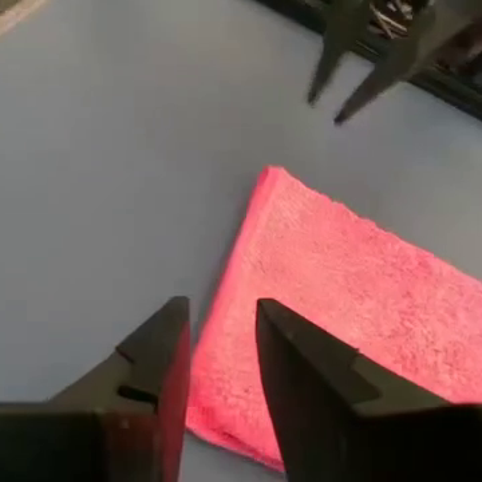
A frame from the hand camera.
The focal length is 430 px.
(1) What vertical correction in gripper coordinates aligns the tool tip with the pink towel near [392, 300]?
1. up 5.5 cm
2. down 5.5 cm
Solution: 2.
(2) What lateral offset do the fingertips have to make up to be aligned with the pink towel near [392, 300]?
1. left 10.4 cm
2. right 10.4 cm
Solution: 2.
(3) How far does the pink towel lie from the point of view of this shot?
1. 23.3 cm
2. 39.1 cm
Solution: 1.
